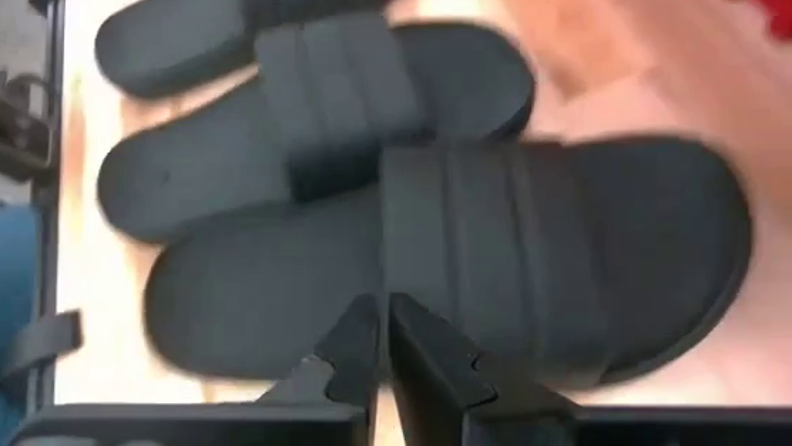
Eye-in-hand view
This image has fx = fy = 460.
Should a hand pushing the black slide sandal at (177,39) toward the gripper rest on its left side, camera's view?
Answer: yes
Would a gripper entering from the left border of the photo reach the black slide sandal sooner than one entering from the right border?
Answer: yes
